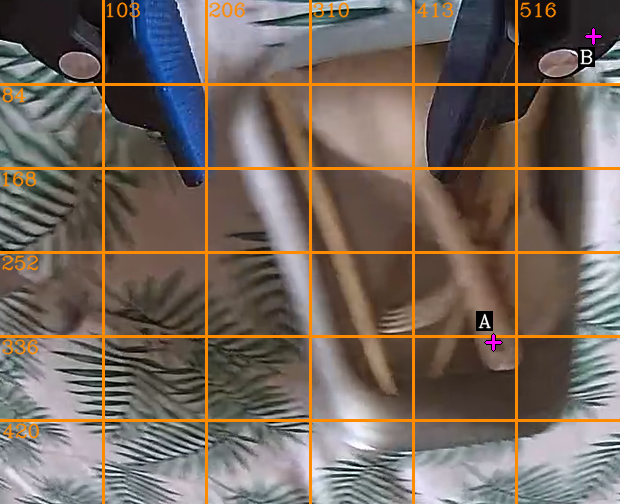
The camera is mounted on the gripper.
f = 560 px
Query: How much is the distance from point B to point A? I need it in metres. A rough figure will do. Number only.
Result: 0.21
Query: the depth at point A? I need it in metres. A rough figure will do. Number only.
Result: 0.26
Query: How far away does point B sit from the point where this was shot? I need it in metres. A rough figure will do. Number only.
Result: 0.07
